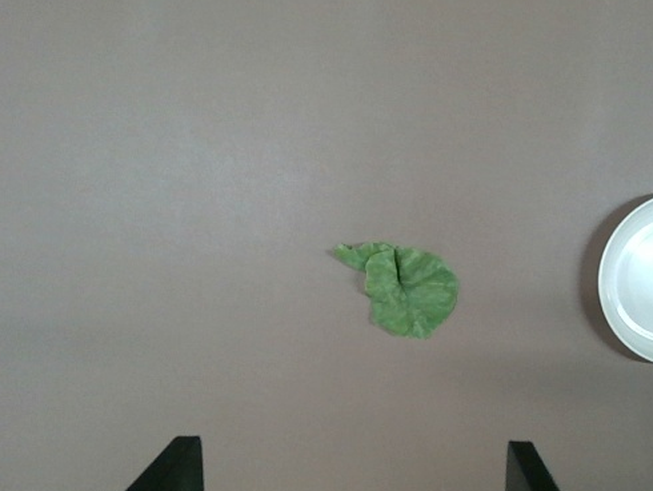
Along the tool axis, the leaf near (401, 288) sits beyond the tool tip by 42 centimeters.
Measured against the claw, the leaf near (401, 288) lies right.
